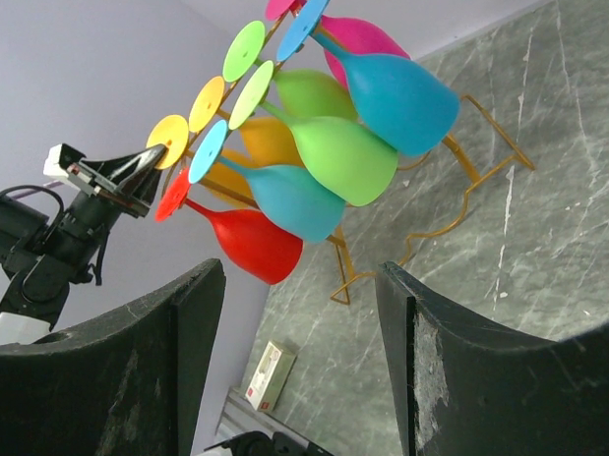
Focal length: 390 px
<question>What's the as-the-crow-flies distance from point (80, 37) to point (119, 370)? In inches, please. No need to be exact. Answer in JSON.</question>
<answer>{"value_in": 32}</answer>
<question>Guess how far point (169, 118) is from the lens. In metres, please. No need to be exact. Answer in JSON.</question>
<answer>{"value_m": 0.51}</answer>
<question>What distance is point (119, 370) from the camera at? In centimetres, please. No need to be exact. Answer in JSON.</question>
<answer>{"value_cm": 7}</answer>
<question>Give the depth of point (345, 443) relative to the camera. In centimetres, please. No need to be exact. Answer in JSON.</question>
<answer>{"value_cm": 54}</answer>
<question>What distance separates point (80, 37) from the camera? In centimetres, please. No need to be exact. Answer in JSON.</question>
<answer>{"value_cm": 69}</answer>
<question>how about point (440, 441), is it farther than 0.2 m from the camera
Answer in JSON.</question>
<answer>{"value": false}</answer>
